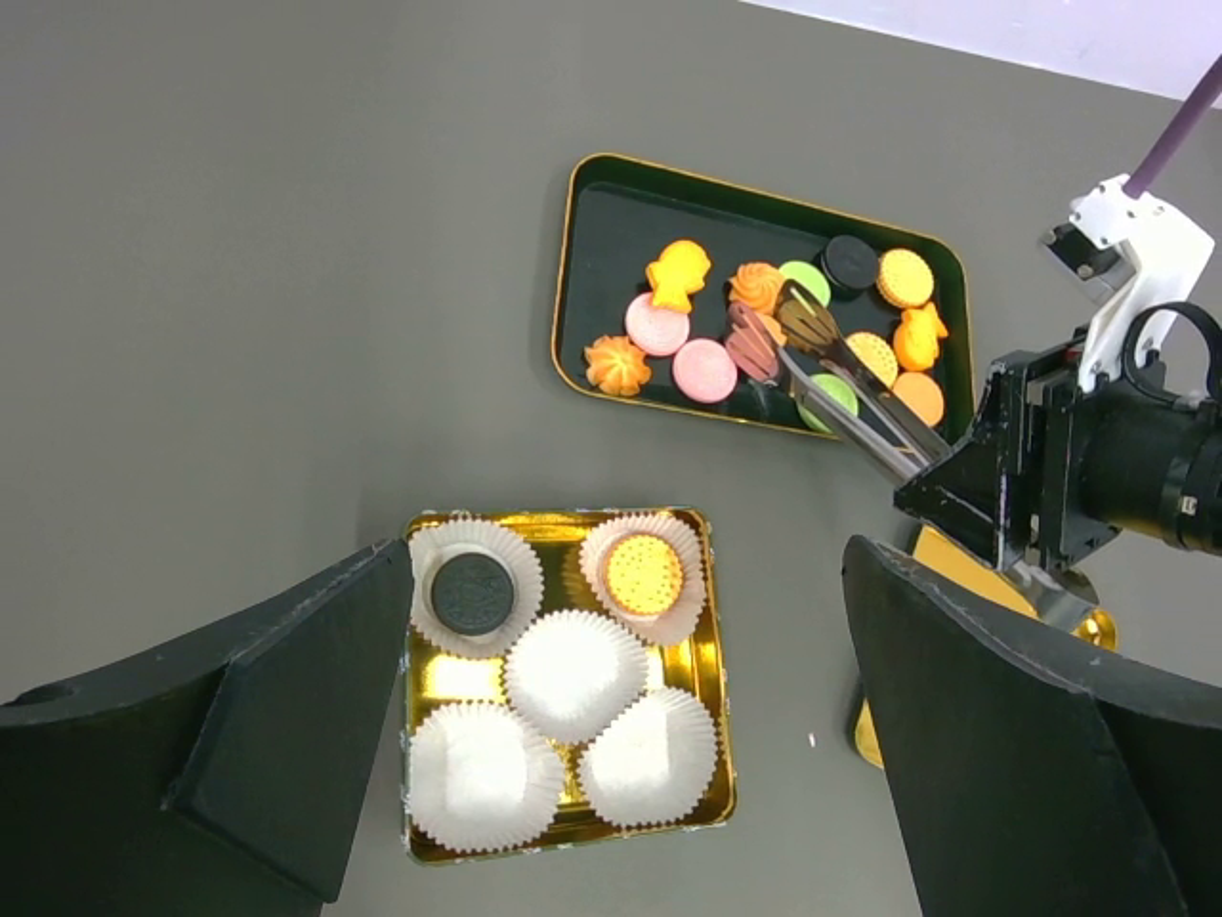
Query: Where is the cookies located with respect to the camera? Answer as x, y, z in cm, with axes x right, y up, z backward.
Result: (10.0, 10.0, -51.9)
